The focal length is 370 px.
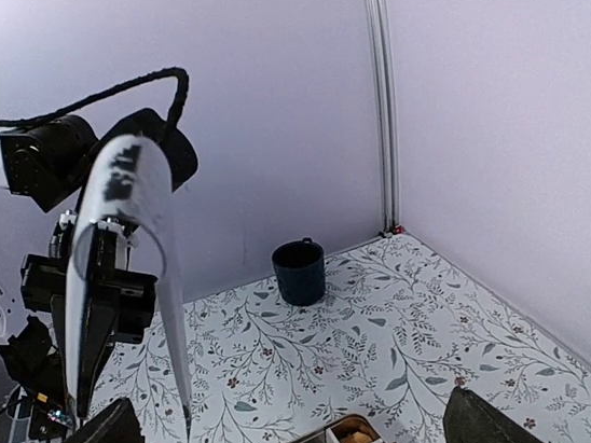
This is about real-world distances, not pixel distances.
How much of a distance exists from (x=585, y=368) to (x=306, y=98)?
0.671 m

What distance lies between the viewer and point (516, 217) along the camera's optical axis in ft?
1.699

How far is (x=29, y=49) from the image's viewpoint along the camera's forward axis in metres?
0.461

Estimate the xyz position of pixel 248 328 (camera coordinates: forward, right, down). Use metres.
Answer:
(0.599, -0.079, 0.180)

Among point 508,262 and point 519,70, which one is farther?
point 508,262

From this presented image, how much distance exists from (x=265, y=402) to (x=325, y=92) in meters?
0.566

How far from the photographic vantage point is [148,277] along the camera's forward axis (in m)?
0.244

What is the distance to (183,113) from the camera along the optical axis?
0.613 meters

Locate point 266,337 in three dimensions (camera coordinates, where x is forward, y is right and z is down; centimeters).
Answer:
(57.4, -4.6, 18.8)

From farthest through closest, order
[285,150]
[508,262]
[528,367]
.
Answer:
[285,150]
[508,262]
[528,367]

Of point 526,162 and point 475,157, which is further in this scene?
point 475,157

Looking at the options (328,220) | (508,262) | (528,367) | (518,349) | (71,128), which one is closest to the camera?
(71,128)

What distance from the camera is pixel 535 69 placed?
40.4 cm

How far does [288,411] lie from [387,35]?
704mm

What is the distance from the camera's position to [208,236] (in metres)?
0.717

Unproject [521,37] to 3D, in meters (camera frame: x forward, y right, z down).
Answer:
(0.404, 0.316, -0.260)

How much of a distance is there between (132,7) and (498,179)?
672 mm

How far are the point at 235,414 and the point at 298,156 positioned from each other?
0.490m

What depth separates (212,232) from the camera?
0.718m

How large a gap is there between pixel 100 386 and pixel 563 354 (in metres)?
0.727

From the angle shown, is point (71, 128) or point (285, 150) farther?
point (285, 150)

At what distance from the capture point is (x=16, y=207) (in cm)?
56.2

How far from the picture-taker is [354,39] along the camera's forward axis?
0.678 meters
